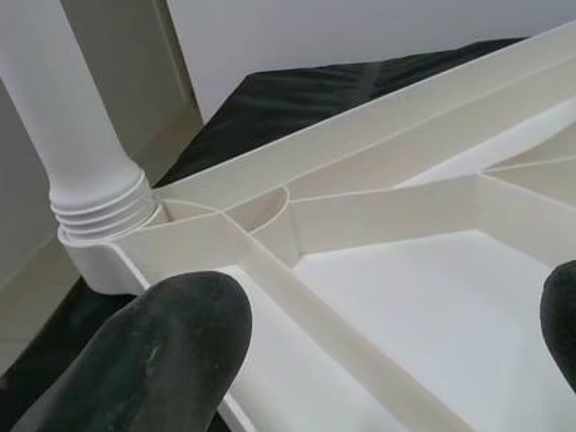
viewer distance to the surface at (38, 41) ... 0.223 m
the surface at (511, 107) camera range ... 0.356 m
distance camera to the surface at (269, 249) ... 0.261 m
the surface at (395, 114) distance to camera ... 0.335 m
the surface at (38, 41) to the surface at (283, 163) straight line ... 0.130 m
